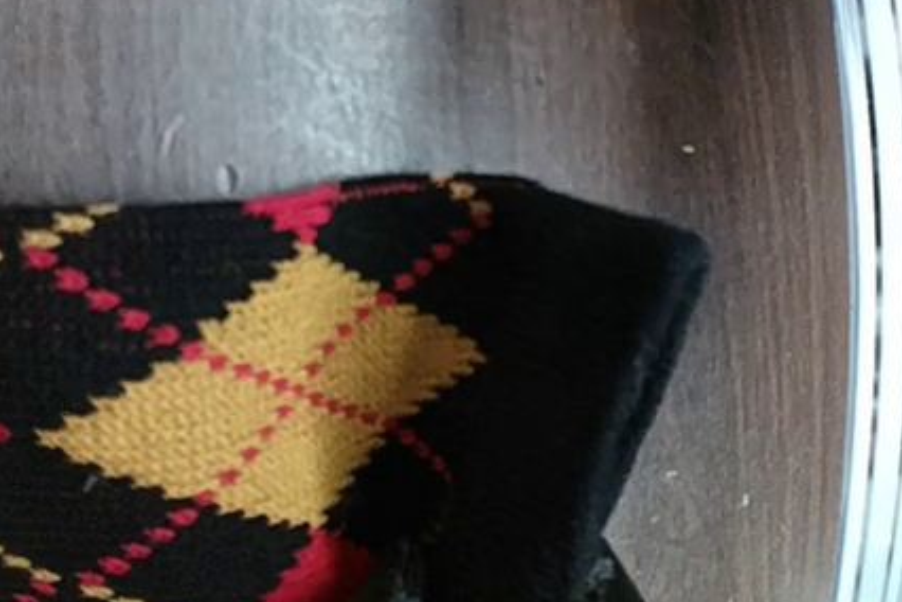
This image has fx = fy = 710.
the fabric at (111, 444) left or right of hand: Left.
